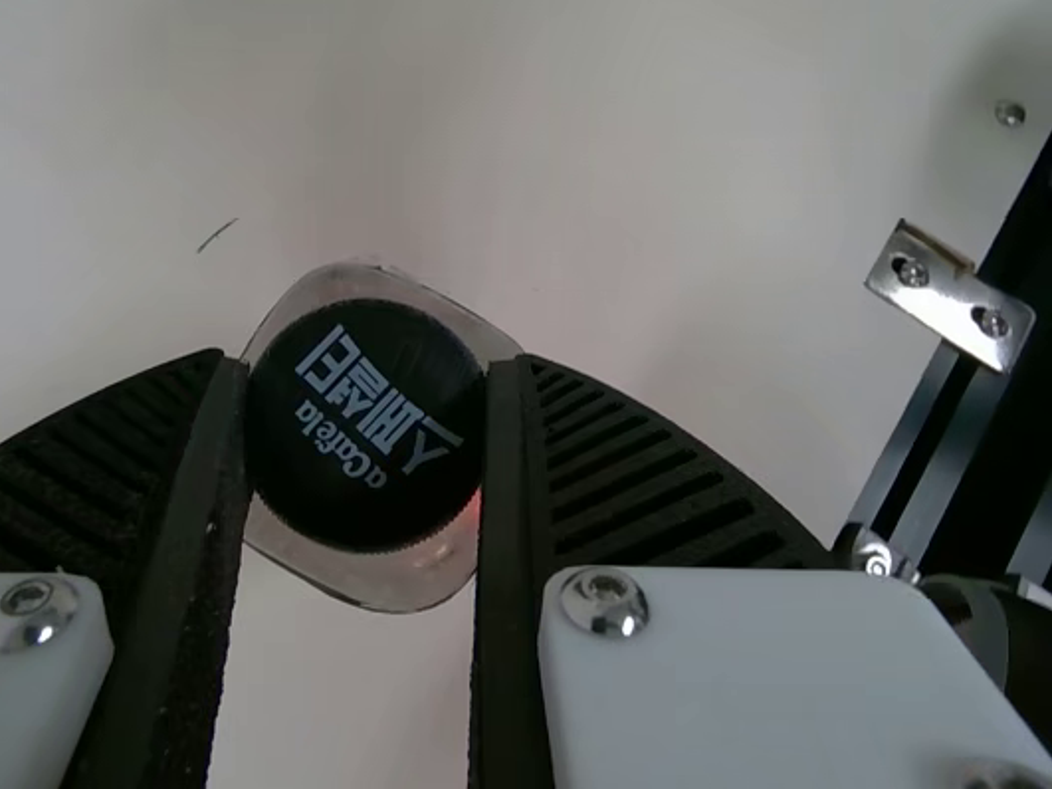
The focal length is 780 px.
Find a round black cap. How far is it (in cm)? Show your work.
Position in the image: (367, 391)
Endpoints: (364, 300), (364, 550)
Size in pixels = 550 − 300 = 250 px
Actual size ≈ 3.8 cm
Distance from the camera = focal length × actual size ÷ size in pixels = 780 × 3.8 ÷ 250 = 11.9 cm
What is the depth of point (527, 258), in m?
0.330
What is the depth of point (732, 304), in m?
0.330
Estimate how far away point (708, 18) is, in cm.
36.3
